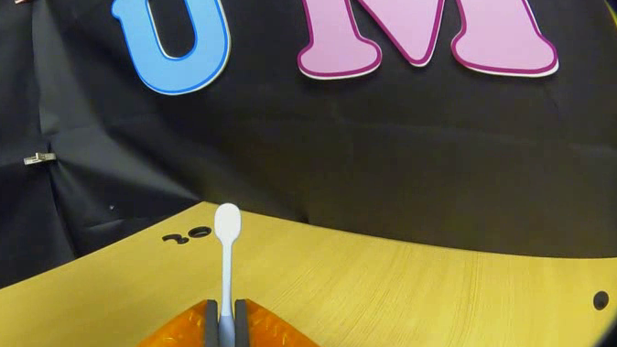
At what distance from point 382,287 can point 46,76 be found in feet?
3.691

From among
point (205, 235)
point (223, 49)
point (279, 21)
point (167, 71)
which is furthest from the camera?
point (205, 235)

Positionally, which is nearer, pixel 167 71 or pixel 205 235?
pixel 167 71

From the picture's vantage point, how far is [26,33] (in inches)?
21.00

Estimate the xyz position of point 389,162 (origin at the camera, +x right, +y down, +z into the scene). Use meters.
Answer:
(0.130, -0.019, 0.456)

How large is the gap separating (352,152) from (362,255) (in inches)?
8.19

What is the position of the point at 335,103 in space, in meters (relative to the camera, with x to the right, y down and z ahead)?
(0.045, -0.119, 0.438)

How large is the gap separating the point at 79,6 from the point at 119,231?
79.4cm

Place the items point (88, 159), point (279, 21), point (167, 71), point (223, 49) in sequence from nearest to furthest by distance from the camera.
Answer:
point (279, 21)
point (223, 49)
point (167, 71)
point (88, 159)

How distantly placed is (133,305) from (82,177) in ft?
1.959

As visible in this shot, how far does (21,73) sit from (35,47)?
0.124 m

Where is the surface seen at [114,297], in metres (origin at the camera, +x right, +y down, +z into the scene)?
(-0.294, 0.233, 0.360)

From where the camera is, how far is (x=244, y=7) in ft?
1.318

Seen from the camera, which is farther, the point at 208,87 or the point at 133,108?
the point at 133,108

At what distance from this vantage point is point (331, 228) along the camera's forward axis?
1.971 ft

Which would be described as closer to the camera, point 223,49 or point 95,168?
point 223,49

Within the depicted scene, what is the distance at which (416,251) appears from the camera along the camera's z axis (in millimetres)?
509

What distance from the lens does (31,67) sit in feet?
1.915

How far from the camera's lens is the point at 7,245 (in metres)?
0.499

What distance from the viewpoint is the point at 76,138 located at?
67.6cm

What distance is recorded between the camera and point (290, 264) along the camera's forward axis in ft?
1.622

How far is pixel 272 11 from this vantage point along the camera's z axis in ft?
1.291

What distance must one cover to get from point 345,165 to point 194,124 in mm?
323
